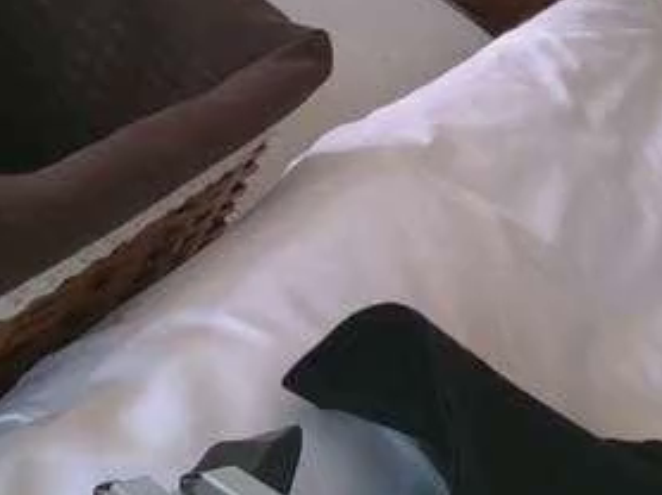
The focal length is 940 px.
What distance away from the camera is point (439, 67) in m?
1.201

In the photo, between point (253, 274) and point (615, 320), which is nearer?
point (253, 274)

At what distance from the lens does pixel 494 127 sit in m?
0.563

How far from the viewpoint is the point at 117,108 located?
1.640ft

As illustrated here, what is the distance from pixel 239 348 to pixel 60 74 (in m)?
0.277

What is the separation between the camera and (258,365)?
282mm

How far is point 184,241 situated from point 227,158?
5.5 cm

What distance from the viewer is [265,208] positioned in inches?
15.62

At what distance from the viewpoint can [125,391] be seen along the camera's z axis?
0.847ft

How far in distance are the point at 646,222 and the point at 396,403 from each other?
15.64 inches

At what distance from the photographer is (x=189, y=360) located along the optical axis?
27.5cm

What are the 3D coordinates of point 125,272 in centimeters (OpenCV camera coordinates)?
(-7.6, 0.9, 36.4)

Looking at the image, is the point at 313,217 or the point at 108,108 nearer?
the point at 313,217

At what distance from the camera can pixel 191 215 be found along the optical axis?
411 millimetres

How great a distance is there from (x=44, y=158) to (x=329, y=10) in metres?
0.706

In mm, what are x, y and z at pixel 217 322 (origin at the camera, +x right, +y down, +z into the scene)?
(-34, 23, 294)

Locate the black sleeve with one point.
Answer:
(432, 410)

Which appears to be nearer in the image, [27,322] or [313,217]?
[27,322]
